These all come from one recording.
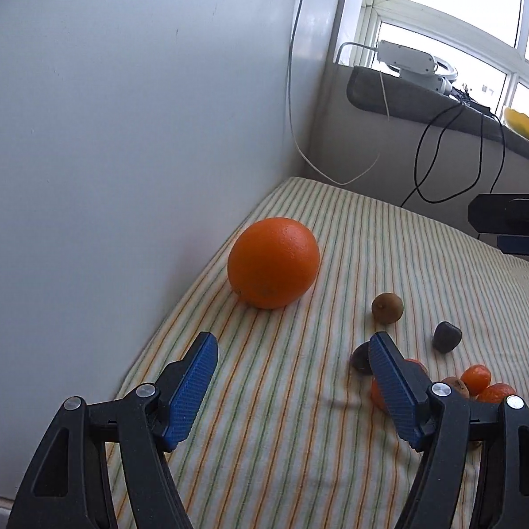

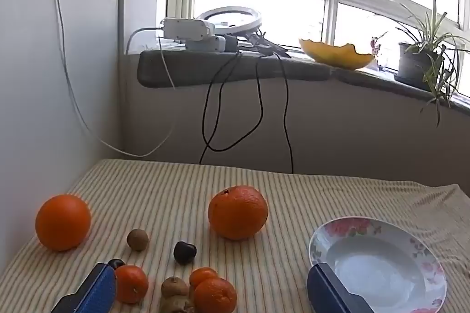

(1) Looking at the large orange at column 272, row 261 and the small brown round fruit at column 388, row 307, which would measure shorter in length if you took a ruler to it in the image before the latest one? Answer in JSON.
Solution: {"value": "small brown round fruit"}
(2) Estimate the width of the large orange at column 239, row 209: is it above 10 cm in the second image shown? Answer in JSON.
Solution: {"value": false}
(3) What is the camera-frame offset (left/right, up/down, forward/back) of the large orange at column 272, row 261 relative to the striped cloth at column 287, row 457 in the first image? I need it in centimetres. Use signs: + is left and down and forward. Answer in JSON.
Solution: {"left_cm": 1.0, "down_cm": -10.8, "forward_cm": 5.4}
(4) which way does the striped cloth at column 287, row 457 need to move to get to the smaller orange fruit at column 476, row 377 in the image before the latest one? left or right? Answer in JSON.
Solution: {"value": "right"}
